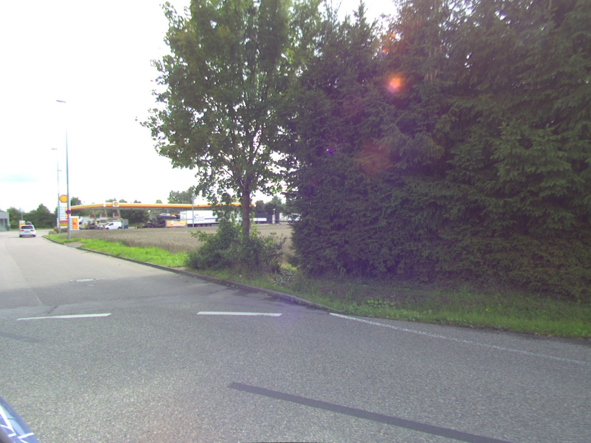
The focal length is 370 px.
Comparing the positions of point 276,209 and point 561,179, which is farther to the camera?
point 276,209

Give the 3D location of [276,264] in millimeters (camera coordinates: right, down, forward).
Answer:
(-548, 1208, 10707)

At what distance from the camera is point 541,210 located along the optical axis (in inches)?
269

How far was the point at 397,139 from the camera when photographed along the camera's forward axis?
7.26m

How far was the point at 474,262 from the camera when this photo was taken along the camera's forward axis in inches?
301

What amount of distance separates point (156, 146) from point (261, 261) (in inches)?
220

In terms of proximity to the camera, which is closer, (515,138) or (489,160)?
(515,138)

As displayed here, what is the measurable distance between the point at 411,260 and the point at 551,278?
253 cm

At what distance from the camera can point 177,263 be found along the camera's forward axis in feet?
48.7

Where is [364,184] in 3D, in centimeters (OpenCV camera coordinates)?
(156, -82, 838)

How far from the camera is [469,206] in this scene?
7.39 m

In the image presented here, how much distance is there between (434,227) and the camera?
7731 mm

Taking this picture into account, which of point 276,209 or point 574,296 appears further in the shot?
point 276,209

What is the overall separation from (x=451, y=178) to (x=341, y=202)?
7.79ft

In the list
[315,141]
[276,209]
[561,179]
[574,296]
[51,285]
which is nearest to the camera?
[561,179]

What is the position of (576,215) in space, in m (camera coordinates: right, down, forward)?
(4.64, -0.10, 6.18)

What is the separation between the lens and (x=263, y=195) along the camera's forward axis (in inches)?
448

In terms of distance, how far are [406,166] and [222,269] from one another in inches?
245

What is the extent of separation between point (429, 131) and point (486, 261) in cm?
287

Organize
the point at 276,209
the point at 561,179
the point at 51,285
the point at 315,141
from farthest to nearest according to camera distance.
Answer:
the point at 51,285, the point at 276,209, the point at 315,141, the point at 561,179

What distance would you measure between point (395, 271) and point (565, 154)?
4.21 metres

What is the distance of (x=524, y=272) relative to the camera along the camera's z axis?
721 centimetres

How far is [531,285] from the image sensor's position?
7.30m
